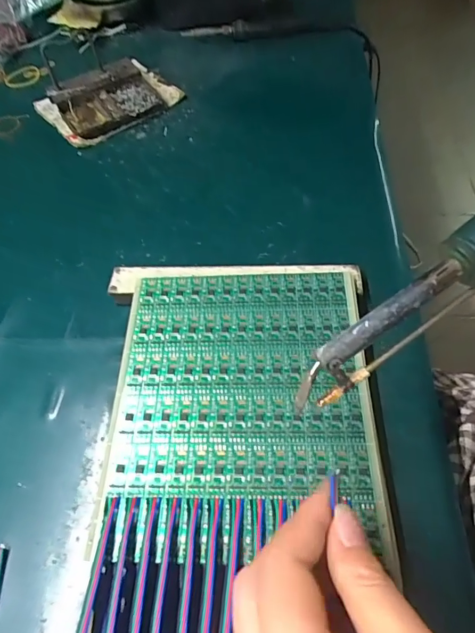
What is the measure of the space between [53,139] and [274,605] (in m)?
0.514

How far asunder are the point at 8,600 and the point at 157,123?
1.520ft

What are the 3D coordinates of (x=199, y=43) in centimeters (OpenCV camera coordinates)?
(-5.1, -37.1, 57.8)

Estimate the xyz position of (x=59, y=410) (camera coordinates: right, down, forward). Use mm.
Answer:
(-129, 68, 309)

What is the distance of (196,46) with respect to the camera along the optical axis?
0.574 m

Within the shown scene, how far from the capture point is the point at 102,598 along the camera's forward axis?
22.2cm

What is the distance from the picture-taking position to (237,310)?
31.5 cm

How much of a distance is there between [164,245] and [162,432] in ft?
0.612

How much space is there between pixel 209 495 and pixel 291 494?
0.155ft

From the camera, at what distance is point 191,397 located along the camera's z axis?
0.924ft

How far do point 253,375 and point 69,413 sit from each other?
13.7 centimetres

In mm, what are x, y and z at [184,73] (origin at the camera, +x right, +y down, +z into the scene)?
(-68, -312, 545)

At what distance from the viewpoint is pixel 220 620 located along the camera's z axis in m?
0.213

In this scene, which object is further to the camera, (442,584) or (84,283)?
(84,283)

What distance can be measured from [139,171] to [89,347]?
0.710 ft

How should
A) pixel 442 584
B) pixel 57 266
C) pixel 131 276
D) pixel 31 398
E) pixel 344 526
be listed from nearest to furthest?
pixel 344 526 < pixel 442 584 < pixel 31 398 < pixel 131 276 < pixel 57 266

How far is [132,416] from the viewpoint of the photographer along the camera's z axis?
0.277 meters

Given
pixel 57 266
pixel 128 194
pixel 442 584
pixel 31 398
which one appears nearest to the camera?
pixel 442 584

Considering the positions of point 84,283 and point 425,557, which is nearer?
point 425,557

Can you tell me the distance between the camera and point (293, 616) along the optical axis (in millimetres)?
138

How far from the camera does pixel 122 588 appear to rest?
226mm

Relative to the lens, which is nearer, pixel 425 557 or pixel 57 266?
pixel 425 557

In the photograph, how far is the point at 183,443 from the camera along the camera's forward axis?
0.265 meters
